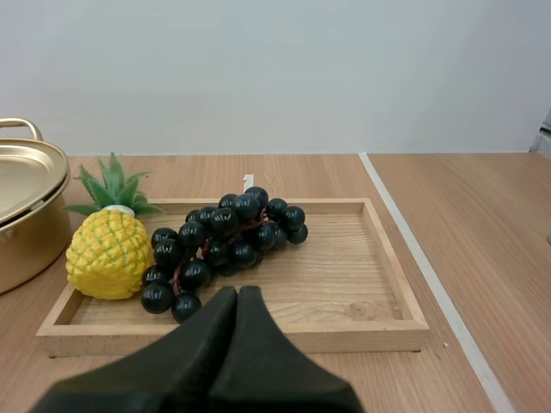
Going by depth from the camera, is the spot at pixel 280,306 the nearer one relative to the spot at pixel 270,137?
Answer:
yep
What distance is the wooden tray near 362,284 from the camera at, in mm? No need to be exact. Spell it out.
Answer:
two hundred seventy-six millimetres
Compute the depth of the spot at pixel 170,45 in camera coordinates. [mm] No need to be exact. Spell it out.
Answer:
three hundred ninety-six millimetres
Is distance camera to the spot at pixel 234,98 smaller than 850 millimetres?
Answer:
yep
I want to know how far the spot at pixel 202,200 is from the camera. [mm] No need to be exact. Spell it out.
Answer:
three hundred forty-five millimetres
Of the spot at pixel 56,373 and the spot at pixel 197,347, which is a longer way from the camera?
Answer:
the spot at pixel 56,373
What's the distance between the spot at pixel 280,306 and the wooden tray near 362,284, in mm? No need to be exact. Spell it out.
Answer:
seventy-two millimetres
